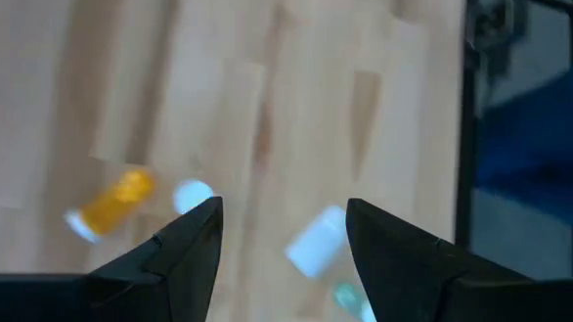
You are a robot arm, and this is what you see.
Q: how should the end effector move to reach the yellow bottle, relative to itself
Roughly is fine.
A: Left 0.14 m / down 0.07 m / forward 0.12 m
